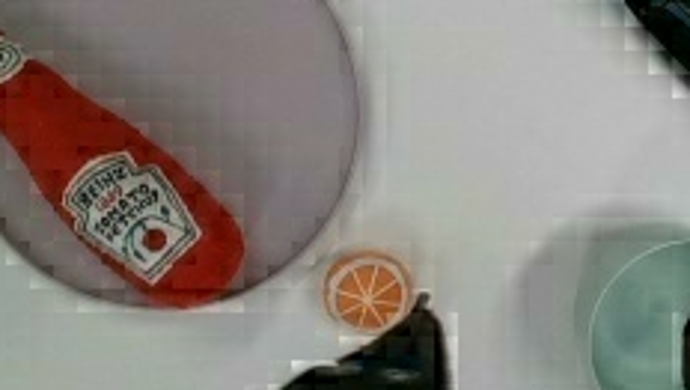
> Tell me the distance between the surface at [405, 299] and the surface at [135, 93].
19.9 centimeters
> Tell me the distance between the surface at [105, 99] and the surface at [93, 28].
4.2 centimeters
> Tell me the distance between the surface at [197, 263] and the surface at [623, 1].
29.4 centimeters
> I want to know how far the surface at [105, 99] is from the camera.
54.2 centimeters
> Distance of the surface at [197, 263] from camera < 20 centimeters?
no
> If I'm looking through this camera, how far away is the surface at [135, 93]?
54.2 centimeters
